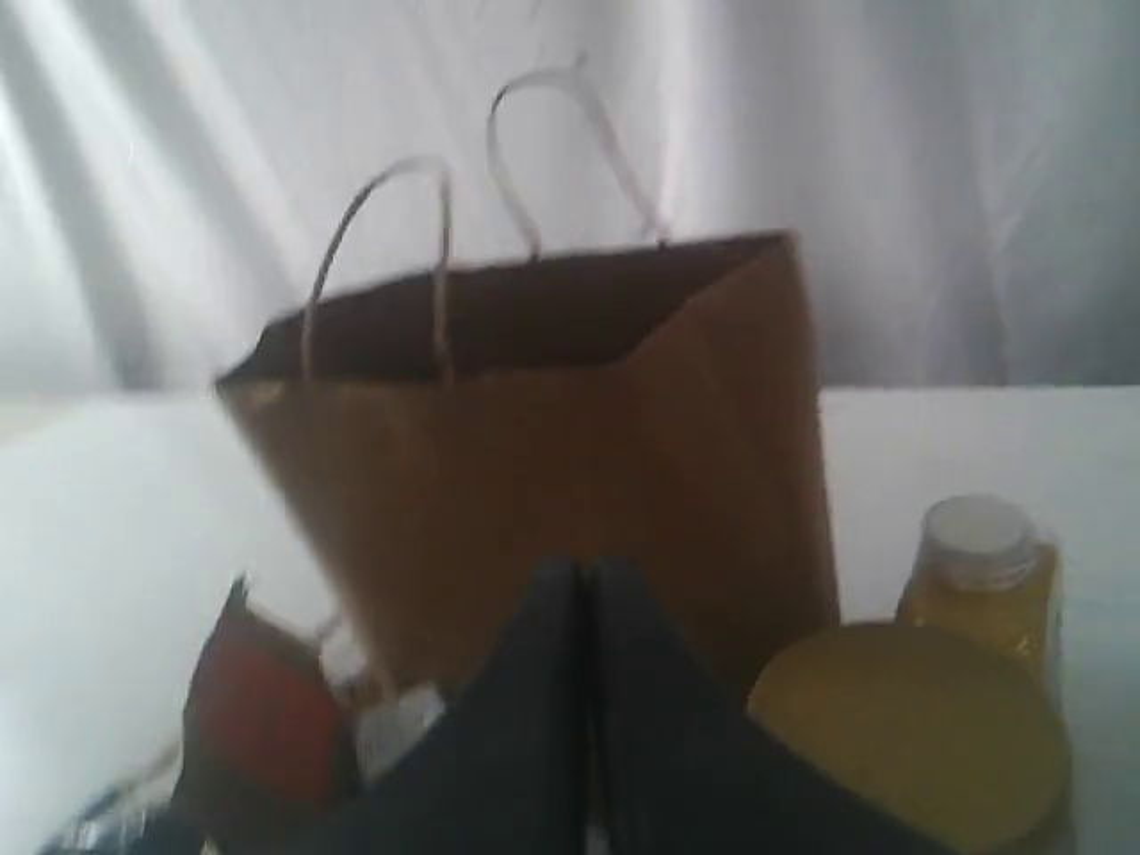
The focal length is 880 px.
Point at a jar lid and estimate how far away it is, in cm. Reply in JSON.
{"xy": [916, 731], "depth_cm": 27.2}
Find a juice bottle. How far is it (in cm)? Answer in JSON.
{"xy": [982, 560], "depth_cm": 33.9}
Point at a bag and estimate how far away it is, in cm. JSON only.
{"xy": [551, 465], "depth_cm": 34.7}
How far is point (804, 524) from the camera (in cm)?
40.3
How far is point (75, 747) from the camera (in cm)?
54.5
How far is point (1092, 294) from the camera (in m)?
0.73
